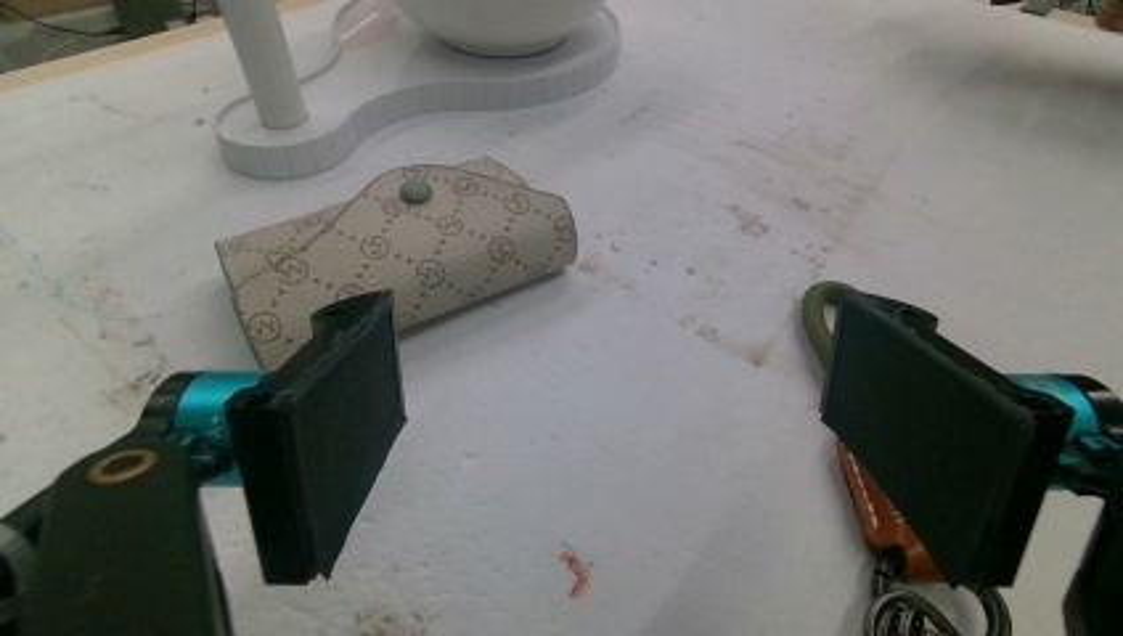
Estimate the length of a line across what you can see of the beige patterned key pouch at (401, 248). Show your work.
True span ~ 10.2 cm
Edge pixels: (237, 311), (550, 193)
Span in the image = sqrt((550 - 237)**2 + (311 - 193)**2) = 335 px
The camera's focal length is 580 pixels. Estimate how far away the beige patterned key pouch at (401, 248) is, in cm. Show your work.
Distance from the camera = focal length * true span / span in the image = 580 * 10.2 / 335 = 17.7 cm
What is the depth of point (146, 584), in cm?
4.8
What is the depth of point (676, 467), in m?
0.160
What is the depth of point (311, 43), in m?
0.313
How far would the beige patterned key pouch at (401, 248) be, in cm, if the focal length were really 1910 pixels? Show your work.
Distance from the camera = focal length * true span / span in the image = 1910 * 10.2 / 335 = 58.2 cm
